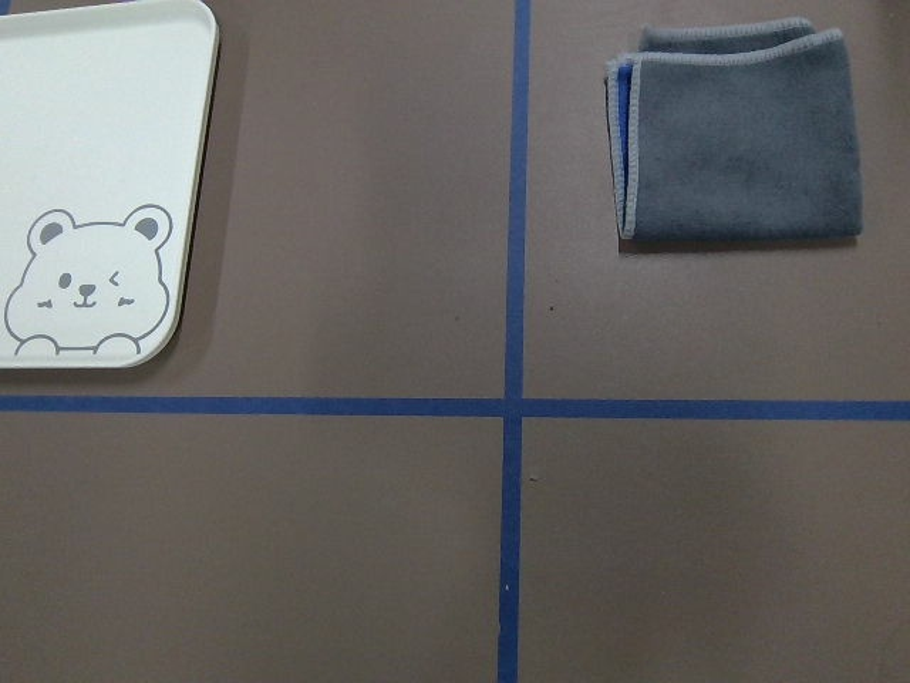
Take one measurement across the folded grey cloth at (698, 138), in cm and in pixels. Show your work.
Real span ~ 13.0 cm
Endpoints: (611, 145), (854, 126)
Span in the image = sqrt((854 - 611)**2 + (145 - 126)**2) = 244 px
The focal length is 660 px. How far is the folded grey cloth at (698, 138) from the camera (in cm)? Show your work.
Distance = focal length * real span / span in the image = 660 * 13.0 / 244 = 35.2 cm
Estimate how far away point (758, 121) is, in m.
0.370
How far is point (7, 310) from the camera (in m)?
0.426
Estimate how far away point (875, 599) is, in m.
0.310
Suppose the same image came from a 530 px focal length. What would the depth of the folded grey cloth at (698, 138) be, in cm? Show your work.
Distance = focal length * real span / span in the image = 530 * 13.0 / 244 = 28.2 cm
